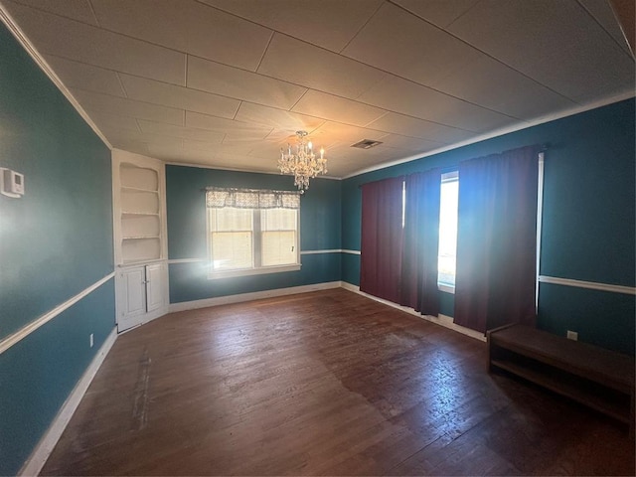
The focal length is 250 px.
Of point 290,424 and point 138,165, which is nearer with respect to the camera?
point 290,424

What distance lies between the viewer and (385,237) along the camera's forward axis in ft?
14.7

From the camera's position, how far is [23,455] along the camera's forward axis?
4.48 ft

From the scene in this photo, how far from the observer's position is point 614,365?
187 cm

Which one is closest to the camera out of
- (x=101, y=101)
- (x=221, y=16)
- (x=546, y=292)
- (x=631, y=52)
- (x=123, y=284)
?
(x=221, y=16)

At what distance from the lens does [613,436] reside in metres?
1.69

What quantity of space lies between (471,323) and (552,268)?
1.07m

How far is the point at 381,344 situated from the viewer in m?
3.04

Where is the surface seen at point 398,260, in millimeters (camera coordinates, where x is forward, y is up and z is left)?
(4219, -371, -1345)

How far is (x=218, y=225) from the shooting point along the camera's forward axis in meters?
4.59

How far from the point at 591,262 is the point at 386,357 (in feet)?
6.87

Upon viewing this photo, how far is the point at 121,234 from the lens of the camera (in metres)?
3.54

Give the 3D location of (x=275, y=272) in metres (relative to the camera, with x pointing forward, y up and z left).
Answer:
(5.13, -0.69, 0.85)

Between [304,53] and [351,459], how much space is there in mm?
2468

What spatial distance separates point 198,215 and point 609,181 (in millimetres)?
5090

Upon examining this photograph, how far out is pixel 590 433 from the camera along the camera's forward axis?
1719 mm

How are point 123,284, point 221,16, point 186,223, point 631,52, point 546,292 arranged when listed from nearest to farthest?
point 221,16
point 631,52
point 546,292
point 123,284
point 186,223

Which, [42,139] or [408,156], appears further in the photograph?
[408,156]

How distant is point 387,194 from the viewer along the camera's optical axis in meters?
4.39

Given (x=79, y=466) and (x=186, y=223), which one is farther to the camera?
(x=186, y=223)

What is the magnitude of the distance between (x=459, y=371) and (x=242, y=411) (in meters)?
2.03

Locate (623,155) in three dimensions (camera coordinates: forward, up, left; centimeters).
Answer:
(212, 69, -256)

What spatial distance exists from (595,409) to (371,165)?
3.91 m
